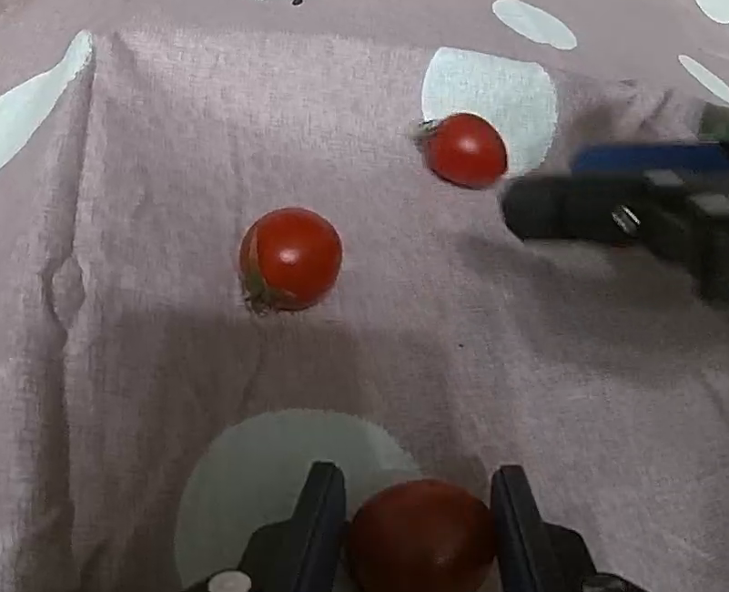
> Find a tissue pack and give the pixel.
Not in the image.
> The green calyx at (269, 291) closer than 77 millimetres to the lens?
No.
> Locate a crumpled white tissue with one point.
Not in this picture.
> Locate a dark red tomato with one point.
(423, 548)
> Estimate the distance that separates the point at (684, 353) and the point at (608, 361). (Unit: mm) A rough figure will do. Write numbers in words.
Thirty-seven millimetres.
